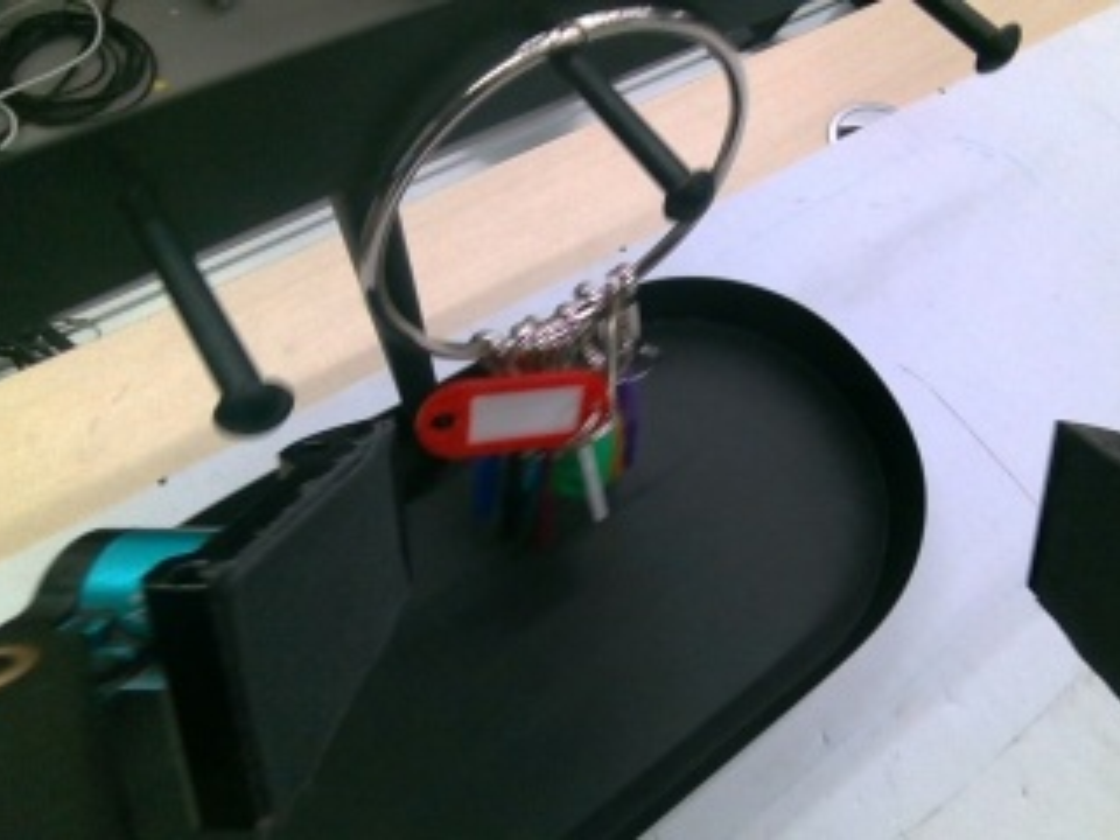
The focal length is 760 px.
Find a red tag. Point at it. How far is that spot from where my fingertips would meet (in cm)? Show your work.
Where the fingertips would meet: pixel (709, 470), depth ≈ 11.4 cm
Red tag: pixel (491, 414), depth ≈ 18.0 cm
Forward = object depth − fingertip depth = 18.0 − 11.4 = 6.6 cm
Right of the fingertips ≈ -4.6 cm
Down from the fingertips ≈ -0.9 cm
Total distance = √(forward² + right² + down²) = √(6.6² + (-4.6)² + (-0.9)²) = 8.1 cm
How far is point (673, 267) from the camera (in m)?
0.330
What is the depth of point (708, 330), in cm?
31.6
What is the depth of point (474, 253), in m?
0.343
